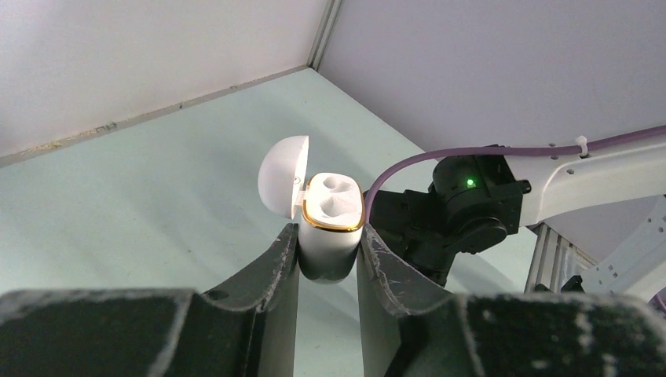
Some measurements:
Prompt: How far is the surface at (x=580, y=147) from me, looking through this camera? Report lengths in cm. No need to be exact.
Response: ~29 centimetres.

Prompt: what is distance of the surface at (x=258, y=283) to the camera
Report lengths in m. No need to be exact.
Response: ~0.08 metres.

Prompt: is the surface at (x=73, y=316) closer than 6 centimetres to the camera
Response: Yes.

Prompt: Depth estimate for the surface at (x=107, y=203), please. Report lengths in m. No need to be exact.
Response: ~0.46 metres.

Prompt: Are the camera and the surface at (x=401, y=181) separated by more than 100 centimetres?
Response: No.

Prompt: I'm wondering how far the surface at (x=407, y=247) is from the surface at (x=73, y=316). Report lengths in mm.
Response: ~332 millimetres.

